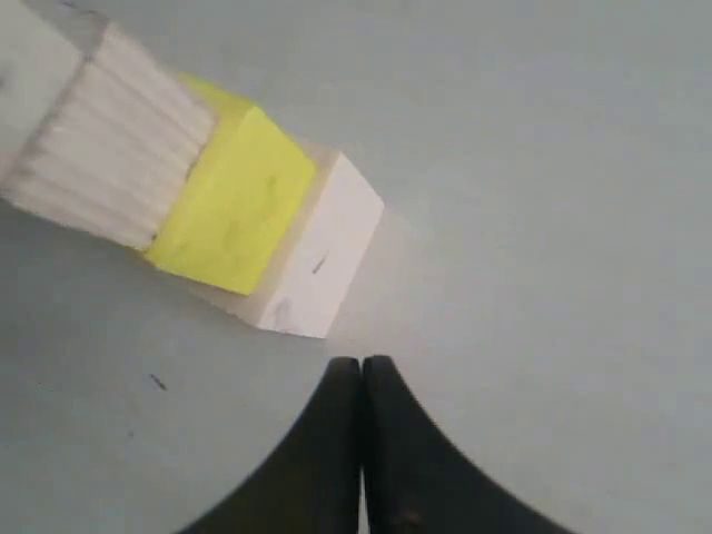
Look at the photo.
* **point x=615, y=253 depth (from camera):** 26.2 centimetres.
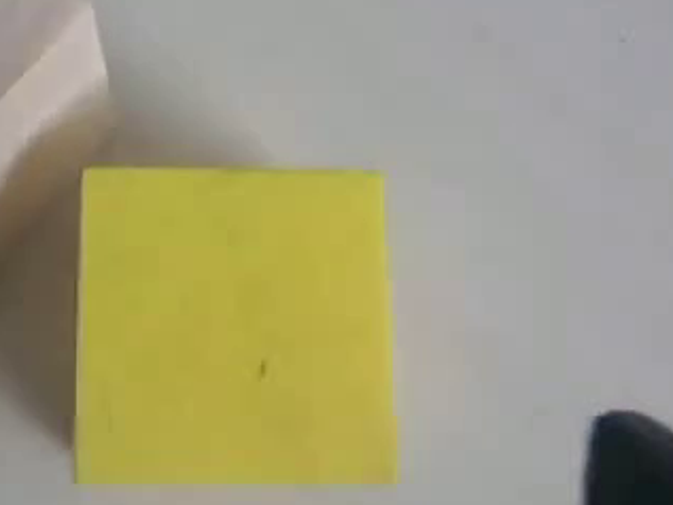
* **point x=589, y=366 depth (from camera):** 27.5 centimetres.
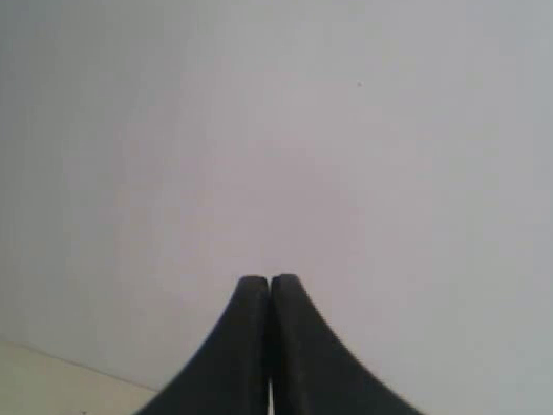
* **point x=526, y=348 depth (from camera):** 69.1 centimetres.
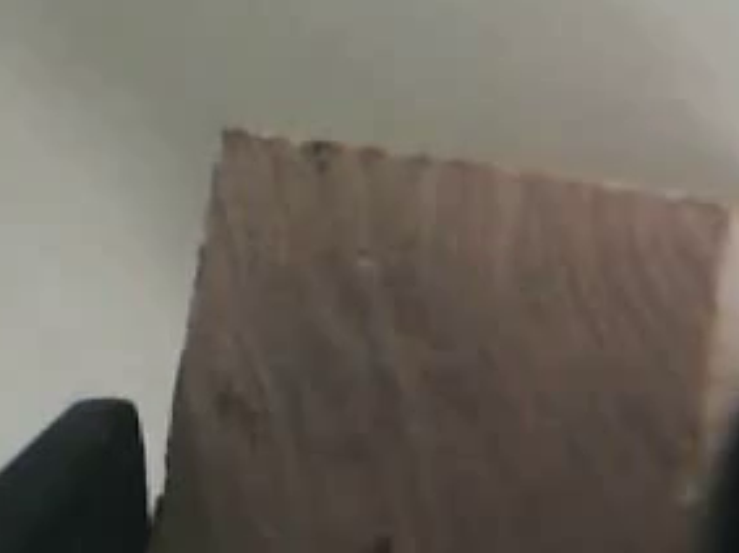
* **point x=233, y=136 depth (from camera):** 11.4 centimetres.
